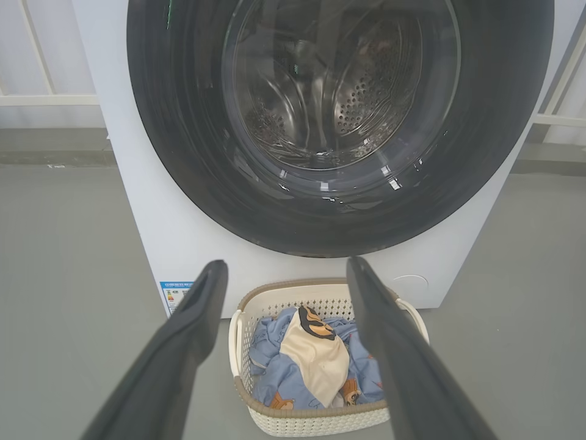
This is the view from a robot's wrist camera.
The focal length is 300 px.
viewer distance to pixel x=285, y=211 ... 441mm.
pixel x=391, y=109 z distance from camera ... 435mm.
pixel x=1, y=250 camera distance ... 774mm.
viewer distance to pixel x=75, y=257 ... 769mm.
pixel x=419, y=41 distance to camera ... 368mm.
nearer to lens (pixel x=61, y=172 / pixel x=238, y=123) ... Pixel x=238, y=123.
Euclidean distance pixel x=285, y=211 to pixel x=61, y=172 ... 1110mm.
